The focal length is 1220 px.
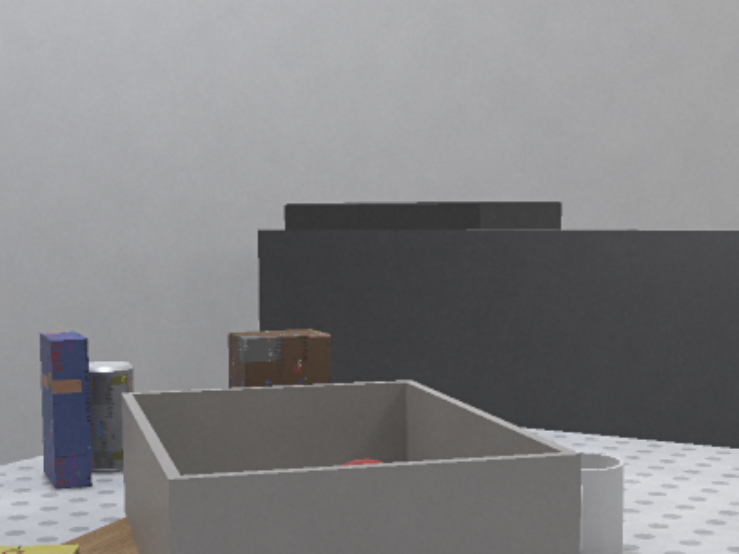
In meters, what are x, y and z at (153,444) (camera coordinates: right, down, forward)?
(-0.167, 0.129, 0.927)

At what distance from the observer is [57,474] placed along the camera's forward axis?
129.2cm

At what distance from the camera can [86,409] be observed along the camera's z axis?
1.302 meters

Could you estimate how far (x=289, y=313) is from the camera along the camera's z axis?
184.7 cm

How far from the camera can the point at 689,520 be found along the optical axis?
3.826ft

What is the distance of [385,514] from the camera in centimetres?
84.8

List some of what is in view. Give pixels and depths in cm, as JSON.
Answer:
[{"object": "box", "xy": [66, 409], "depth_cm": 129.3}]

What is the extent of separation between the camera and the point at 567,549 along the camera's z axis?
888 millimetres

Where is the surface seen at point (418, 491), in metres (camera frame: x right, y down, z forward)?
(0.034, 0.151, 0.854)

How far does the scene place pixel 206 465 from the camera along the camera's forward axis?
47.48 inches

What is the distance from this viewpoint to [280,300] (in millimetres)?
1855
